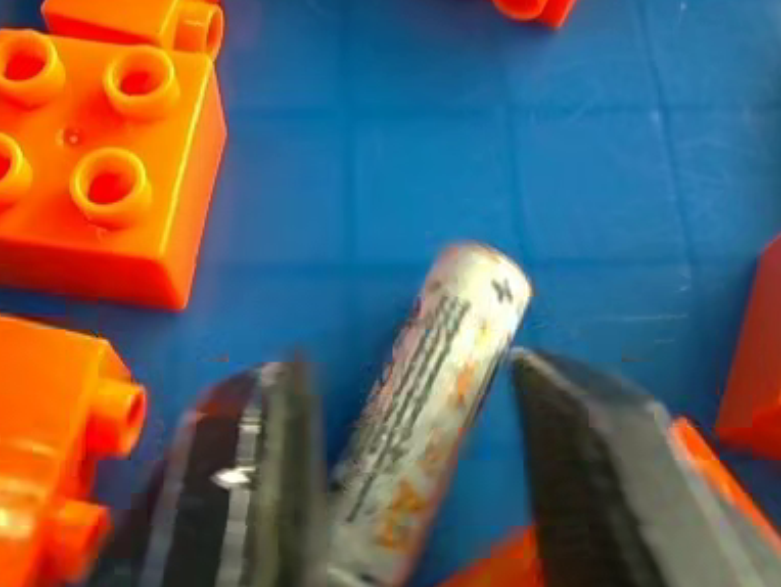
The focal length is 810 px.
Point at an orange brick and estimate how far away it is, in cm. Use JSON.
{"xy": [74, 185], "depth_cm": 9.9}
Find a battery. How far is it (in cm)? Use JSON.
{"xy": [452, 342], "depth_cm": 10.4}
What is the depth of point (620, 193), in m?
0.124
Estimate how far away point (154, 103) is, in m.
0.103
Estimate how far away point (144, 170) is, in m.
0.100
